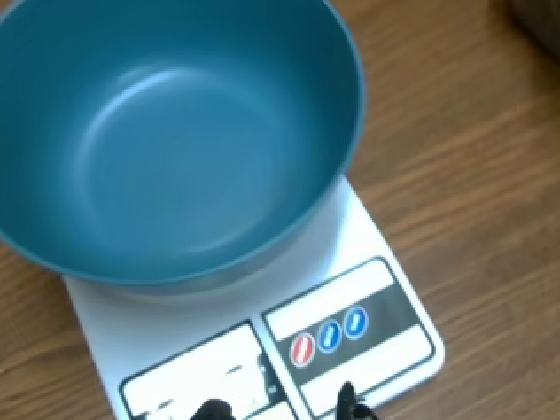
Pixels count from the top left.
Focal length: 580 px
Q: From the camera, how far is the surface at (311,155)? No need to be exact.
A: 28cm
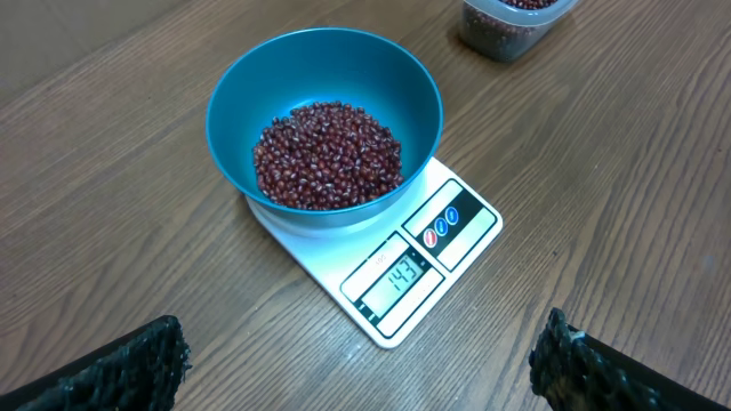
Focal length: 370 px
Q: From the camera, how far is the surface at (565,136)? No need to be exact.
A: 38cm
